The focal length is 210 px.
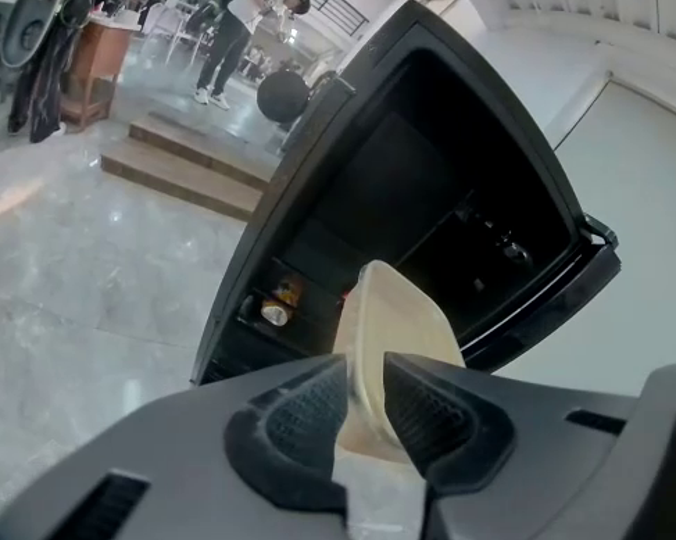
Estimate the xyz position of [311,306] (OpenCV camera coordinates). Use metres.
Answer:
(-0.058, 0.079, 0.461)

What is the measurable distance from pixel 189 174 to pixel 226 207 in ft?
1.332

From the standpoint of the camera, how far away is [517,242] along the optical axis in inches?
10.01

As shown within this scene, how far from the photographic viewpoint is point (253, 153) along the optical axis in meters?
1.897

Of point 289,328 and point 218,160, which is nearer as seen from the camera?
point 289,328

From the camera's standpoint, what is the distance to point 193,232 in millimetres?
1253

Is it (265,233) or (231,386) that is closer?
(231,386)

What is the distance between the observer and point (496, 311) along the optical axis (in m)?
0.274

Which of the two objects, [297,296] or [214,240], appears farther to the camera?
[214,240]

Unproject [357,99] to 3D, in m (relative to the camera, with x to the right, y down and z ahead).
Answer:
(0.014, -0.158, 0.159)

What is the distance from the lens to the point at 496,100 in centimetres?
13.0

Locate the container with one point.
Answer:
[389, 318]

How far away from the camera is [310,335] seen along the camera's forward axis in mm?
499

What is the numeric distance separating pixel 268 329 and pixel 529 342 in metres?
0.514

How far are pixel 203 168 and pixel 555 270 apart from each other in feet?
6.894

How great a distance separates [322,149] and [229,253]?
134.7 centimetres

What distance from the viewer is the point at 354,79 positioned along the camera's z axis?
14.8 centimetres

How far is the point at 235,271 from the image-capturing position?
0.318 metres
